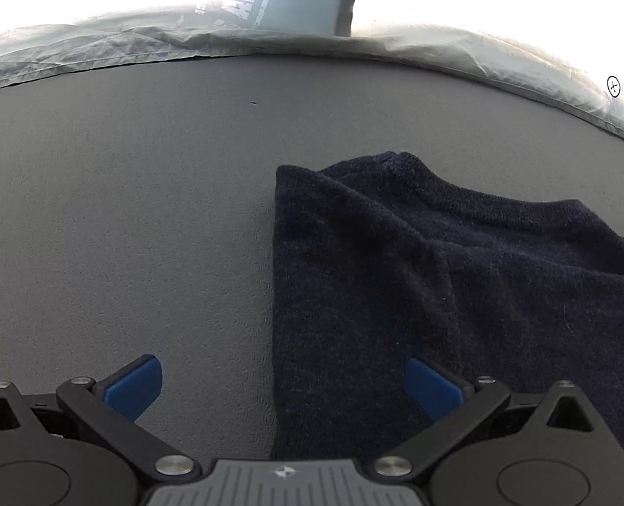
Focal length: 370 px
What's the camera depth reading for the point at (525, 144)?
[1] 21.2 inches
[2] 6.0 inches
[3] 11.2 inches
3
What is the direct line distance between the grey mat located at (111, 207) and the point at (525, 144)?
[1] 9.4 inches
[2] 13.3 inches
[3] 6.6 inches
2
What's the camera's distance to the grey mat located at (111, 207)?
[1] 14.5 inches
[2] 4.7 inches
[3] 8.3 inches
3
